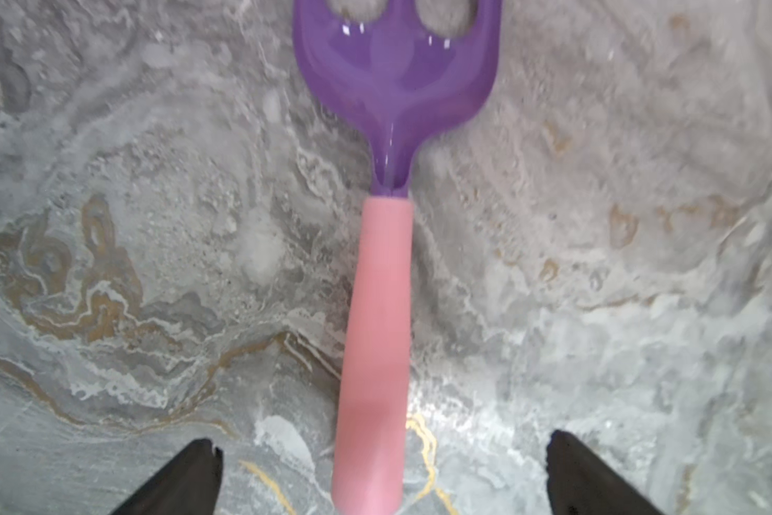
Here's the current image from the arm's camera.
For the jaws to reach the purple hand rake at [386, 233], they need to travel 0.2 cm to the right, 4.2 cm up and 4.0 cm forward.
